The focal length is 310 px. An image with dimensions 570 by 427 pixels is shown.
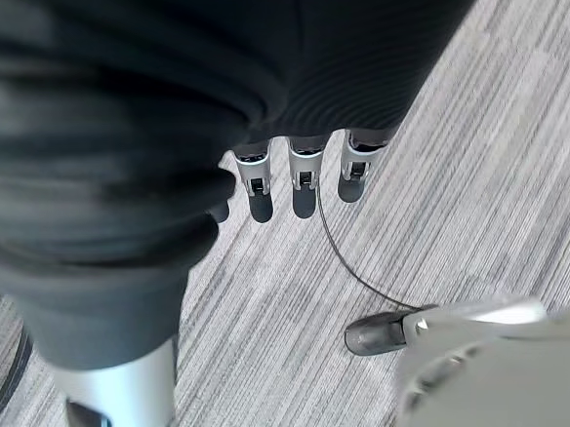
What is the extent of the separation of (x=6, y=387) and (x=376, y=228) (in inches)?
35.66

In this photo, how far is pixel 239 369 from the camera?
0.59 metres

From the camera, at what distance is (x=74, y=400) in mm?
59

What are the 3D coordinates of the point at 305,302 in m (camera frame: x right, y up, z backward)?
(0.039, -0.174, -0.590)

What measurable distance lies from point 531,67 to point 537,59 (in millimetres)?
18

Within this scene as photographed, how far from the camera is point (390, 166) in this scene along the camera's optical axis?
1.975ft

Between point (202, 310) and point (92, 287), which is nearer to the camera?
point (92, 287)

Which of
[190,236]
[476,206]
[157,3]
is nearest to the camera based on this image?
[157,3]

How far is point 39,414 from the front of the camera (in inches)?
25.32

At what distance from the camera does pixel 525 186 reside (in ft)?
1.86

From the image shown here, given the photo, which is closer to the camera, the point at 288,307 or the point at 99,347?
the point at 99,347

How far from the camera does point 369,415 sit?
544mm

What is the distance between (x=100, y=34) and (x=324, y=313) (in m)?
0.59

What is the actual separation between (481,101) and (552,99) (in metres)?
0.12

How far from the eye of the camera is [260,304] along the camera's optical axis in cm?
60.3

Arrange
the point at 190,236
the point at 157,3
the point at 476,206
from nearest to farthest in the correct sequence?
the point at 157,3 < the point at 190,236 < the point at 476,206

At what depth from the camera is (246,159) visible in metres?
0.16

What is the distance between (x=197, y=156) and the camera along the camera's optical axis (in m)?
0.06

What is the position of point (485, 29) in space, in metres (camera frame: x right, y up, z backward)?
(0.379, 0.348, -0.617)

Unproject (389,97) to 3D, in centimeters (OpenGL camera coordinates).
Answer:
(2.9, 3.2, -9.0)

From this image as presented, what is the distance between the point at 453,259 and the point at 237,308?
0.42 m

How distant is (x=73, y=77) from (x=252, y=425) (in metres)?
0.68

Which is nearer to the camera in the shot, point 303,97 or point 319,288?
point 303,97
